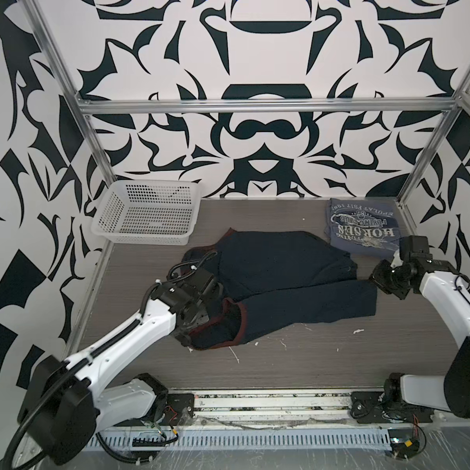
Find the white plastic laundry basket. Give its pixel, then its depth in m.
(138, 211), 1.188 m
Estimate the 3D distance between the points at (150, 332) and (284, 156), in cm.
83.1
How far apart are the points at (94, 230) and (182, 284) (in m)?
0.529
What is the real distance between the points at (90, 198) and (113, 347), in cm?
75.3
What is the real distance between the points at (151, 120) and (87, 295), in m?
0.637
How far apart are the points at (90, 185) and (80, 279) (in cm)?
33.3
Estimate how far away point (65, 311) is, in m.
0.917
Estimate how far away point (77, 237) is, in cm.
98.4
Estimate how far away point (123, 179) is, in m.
1.186
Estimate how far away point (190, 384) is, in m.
0.796
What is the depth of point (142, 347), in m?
0.503
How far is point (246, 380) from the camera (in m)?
0.800
